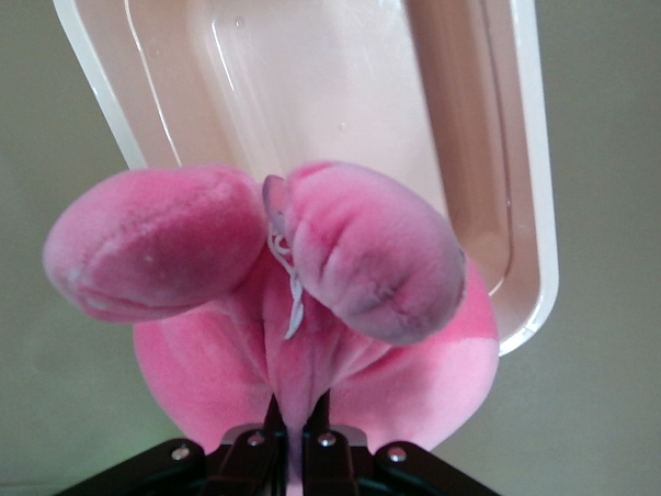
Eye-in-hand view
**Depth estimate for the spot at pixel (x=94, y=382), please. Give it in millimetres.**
507 millimetres

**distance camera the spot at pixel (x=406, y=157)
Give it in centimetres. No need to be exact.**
38 centimetres

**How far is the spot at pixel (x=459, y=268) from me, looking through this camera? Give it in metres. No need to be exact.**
0.14 metres

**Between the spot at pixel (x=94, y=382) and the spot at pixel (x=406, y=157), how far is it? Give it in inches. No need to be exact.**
18 inches

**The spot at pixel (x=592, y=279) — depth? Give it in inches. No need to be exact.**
17 inches

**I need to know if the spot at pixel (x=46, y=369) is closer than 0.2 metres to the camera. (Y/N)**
N

